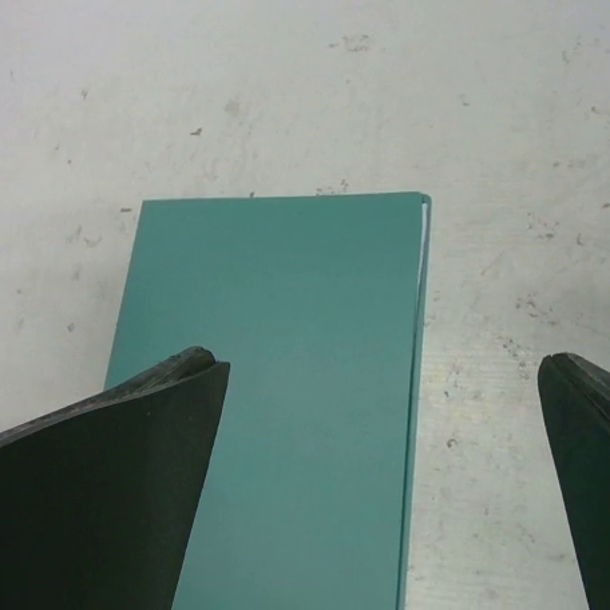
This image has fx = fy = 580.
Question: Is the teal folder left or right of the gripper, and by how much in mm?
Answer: left by 81

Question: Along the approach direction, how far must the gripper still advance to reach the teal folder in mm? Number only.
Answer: 204

